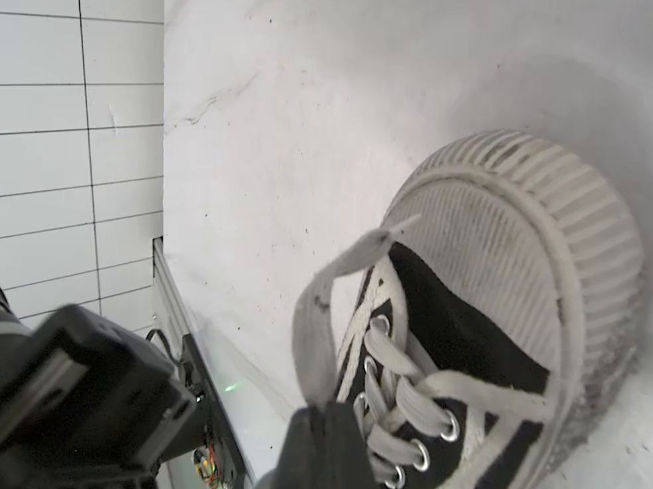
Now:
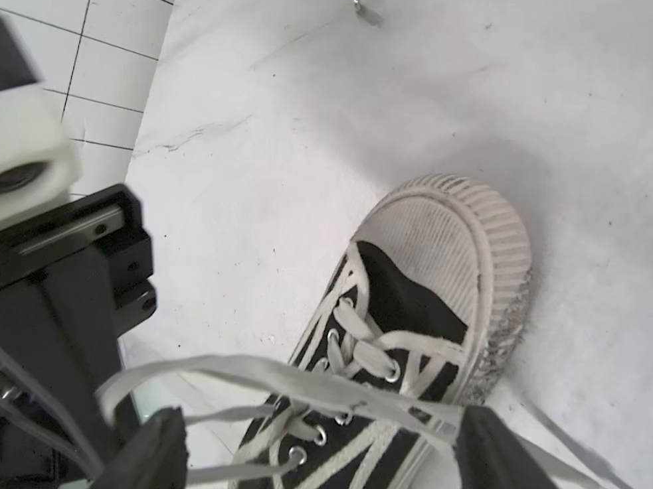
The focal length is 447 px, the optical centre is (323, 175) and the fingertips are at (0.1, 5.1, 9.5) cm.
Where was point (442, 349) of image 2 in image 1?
[515, 403]
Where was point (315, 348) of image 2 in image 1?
[352, 380]
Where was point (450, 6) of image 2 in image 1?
out of view
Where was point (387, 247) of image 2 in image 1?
[421, 249]
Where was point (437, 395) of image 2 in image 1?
[515, 460]
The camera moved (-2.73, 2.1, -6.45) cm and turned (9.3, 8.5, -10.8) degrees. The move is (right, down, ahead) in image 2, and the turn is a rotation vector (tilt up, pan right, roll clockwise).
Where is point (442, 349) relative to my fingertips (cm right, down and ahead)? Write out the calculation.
In image 1: (515, 403)
Lens distortion: small
Without the rotation = (515, 403) rotated by (-9.3, -8.5, 10.8) degrees = (402, 519)
Disparity in y = 519 - 349 = 170 px
Pixels from centre = 519 - 175 = 344 px
Depth = (focal length * move down - pixels from centre * move ahead) / disparity = (447 * 2.1 - 344 * (-6.45)) / 170 = (938.7 - (-2218.8)) / 170 = 3157.5 / 170 = 18.6 cm
Right of the camera ~ 5.0 cm
Down from the camera ~ 6.7 cm
Offset = (right, down, depth) - fingertips = (5.0, 6.7, 18.6) - (0.1, 5.1, 9.5) = (4.9, 1.6, 9.1) cm
Would the fingertips close on that exact spot? no
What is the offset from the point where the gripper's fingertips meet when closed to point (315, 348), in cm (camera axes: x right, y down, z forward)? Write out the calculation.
In image 1: (352, 380)
Lens distortion: small
Without the rotation = (352, 380) rotated by (-9.3, -8.5, 10.8) degrees = (235, 473)
Disparity in y = 473 - 348 = 125 px
Pixels from centre = 473 - 175 = 298 px
Depth = (focal length * move down - pixels from centre * move ahead) / disparity = (447 * 2.1 - 298 * (-6.45)) / 125 = (938.7 - (-1922.1)) / 125 = 2860.8 / 125 = 22.9 cm
Right of the camera ~ -0.4 cm
Down from the camera ~ 8.3 cm
Offset = (right, down, depth) - fingertips = (-0.4, 8.3, 22.9) - (0.1, 5.1, 9.5) = (-0.5, 3.2, 13.4) cm
Would the fingertips close on that exact spot? no
